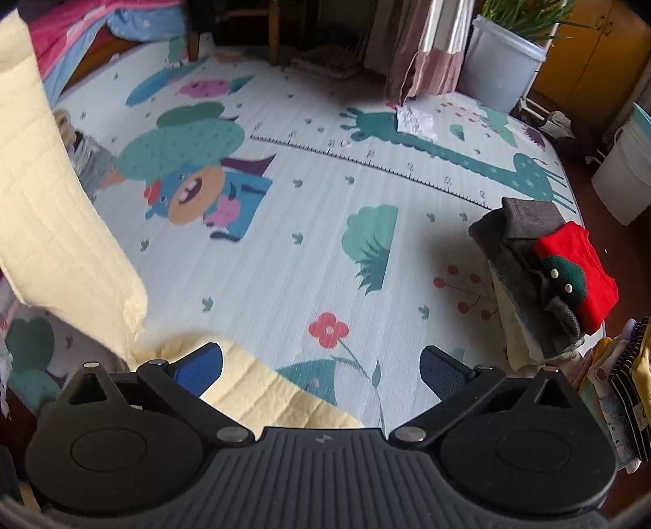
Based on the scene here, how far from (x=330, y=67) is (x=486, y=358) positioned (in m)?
1.005

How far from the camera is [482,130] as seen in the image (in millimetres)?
838

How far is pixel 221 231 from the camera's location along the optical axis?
0.543 metres

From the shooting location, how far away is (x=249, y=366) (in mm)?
419

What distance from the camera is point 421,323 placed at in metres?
0.489

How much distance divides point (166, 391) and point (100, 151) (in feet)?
2.408

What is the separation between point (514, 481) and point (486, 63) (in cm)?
131.6

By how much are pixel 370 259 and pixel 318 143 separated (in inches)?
13.37

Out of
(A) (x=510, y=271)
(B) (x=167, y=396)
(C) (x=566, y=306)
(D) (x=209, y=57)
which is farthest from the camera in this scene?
(D) (x=209, y=57)

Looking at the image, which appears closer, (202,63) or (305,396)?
(305,396)

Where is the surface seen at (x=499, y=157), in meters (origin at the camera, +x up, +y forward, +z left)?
(0.361, 0.771, -0.557)

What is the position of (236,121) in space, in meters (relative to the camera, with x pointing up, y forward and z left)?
(0.411, 0.722, 0.224)

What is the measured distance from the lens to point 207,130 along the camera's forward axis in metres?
0.696

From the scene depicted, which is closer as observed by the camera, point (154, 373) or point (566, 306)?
point (154, 373)

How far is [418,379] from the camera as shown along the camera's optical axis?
1.453 feet

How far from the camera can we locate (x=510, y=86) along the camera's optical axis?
2.829ft

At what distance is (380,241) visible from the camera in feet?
1.847

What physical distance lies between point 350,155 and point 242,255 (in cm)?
35.9

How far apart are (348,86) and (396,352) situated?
848 mm

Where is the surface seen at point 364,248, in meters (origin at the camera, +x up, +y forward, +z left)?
(0.048, 0.553, -0.083)

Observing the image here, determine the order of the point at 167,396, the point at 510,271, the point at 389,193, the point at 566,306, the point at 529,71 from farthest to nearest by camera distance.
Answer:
the point at 529,71 > the point at 389,193 > the point at 510,271 > the point at 566,306 > the point at 167,396

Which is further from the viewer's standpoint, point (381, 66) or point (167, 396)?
point (381, 66)

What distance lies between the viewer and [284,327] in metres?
0.467
